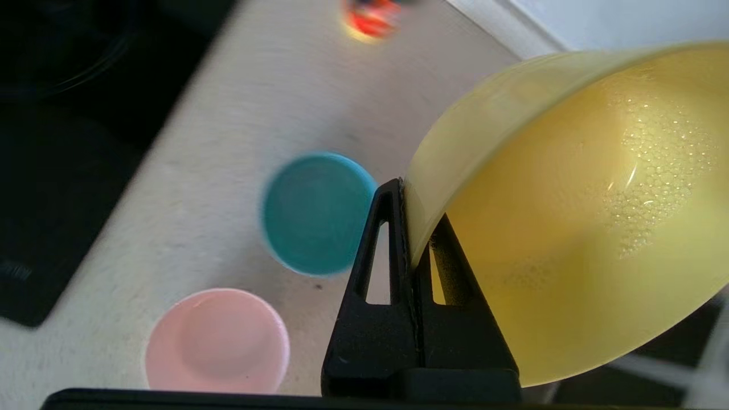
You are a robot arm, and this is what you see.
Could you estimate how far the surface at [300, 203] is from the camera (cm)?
36.6
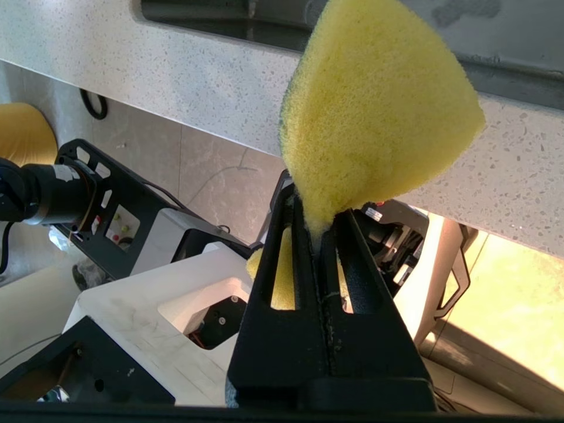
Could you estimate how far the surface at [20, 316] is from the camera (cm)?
171.9
